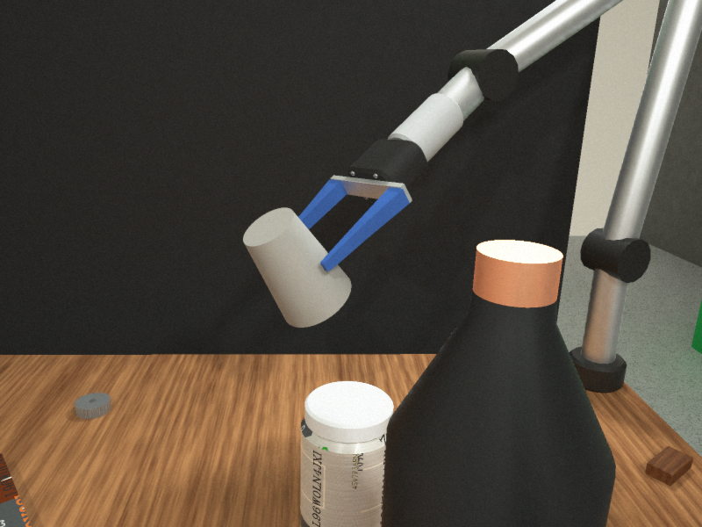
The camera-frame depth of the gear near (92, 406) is 662 millimetres.
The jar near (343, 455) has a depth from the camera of 408 millimetres.
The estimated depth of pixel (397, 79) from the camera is 886 millimetres.
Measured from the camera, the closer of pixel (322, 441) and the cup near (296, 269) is pixel (322, 441).
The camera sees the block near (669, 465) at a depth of 587 millimetres.
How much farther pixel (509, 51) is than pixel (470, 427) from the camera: 439 millimetres.
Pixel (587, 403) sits 218 millimetres from the camera.
